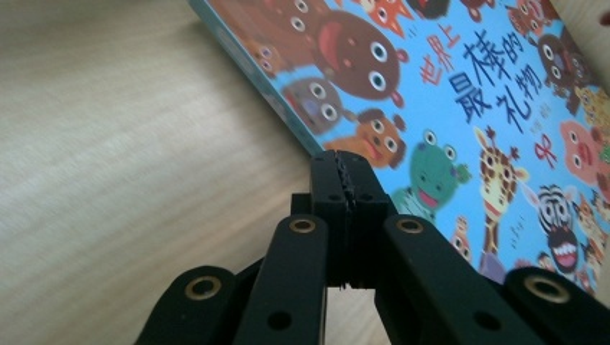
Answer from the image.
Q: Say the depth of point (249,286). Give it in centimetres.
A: Estimated at 6.8 cm.
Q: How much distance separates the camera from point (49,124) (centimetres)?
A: The depth is 9.8 cm.
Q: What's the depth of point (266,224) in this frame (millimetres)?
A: 124 mm or so.
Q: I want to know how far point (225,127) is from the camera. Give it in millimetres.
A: 125 mm from the camera.
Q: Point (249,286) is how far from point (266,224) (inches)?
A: Around 2.2 in, point to point.
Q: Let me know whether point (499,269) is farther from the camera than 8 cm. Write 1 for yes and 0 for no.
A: 1
